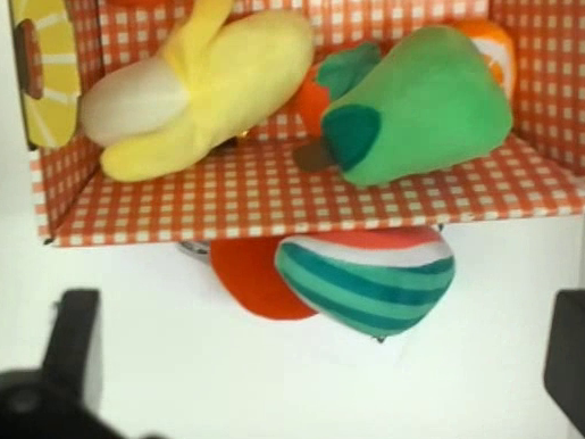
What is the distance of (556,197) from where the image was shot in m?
0.400

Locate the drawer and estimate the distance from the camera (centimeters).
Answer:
[225,414], 54.4 centimeters

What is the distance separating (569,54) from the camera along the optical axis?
0.410m

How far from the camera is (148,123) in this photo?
40.0 cm

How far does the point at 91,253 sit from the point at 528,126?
0.257m

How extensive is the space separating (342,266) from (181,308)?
169 millimetres

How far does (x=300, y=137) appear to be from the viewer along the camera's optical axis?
0.470 meters

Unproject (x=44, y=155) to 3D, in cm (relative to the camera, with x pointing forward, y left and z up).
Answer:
(37.8, 11.6, 3.0)

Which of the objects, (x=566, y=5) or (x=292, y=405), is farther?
(x=292, y=405)

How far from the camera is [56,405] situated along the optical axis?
0.112 m

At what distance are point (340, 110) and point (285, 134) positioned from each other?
3.17 inches

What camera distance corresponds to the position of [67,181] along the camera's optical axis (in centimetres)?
40.3

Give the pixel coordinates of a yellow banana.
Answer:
[243, 72]

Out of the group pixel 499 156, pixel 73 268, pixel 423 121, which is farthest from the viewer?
pixel 73 268

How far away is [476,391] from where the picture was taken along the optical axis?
1.791 feet

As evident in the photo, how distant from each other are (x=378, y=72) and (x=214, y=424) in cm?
26.9

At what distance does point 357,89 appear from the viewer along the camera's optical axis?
1.309 feet

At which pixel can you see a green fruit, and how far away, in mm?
(434, 107), 378 mm

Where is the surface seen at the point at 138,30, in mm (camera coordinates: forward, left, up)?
(449, 85, 104)

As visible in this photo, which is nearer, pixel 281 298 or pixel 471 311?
pixel 281 298

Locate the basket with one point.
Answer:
(158,210)
